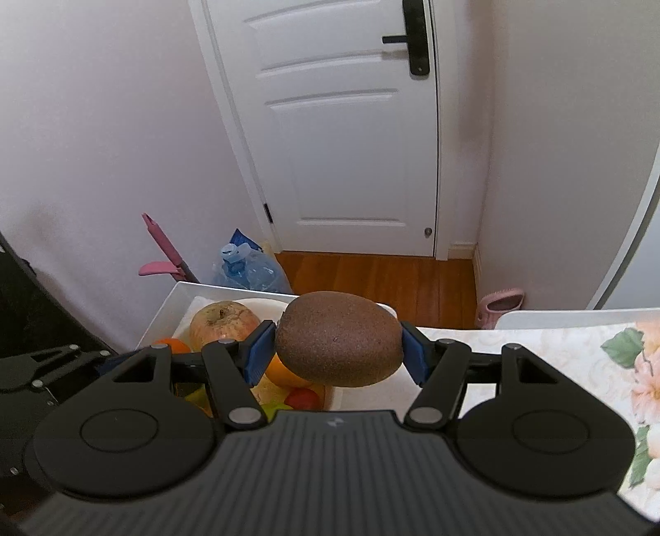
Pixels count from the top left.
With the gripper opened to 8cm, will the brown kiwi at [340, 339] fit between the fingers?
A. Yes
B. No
A
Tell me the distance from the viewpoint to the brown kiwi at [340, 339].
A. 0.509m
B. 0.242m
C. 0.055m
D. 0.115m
D
